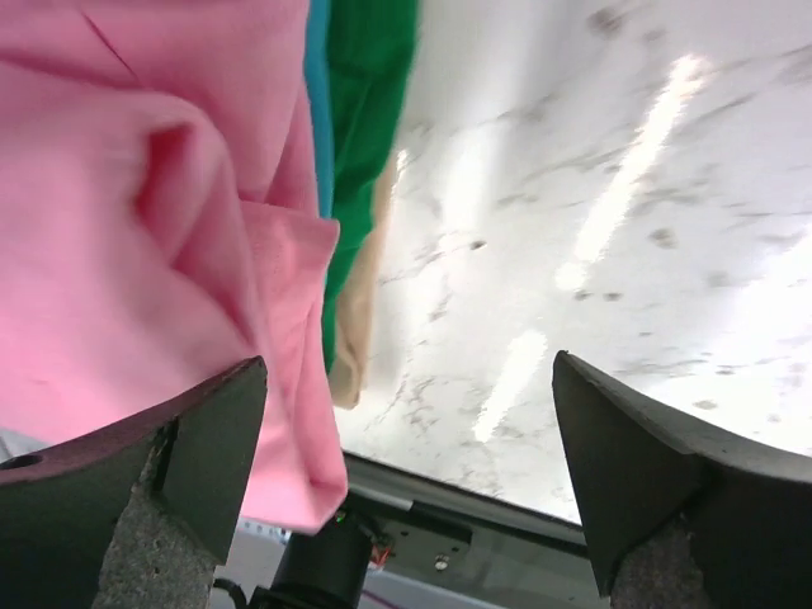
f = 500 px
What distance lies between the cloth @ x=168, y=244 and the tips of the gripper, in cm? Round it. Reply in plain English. The distance from the fingertips to the cloth @ x=168, y=244 is 7 centimetres.
